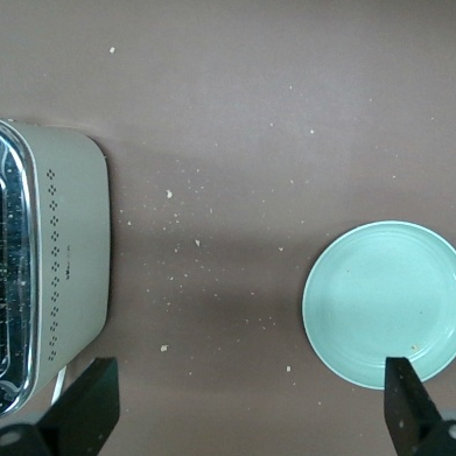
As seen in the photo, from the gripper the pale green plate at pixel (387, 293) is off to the right.
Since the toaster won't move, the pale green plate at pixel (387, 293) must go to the left in the image to meet it.
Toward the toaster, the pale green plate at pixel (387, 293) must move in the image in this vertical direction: up.
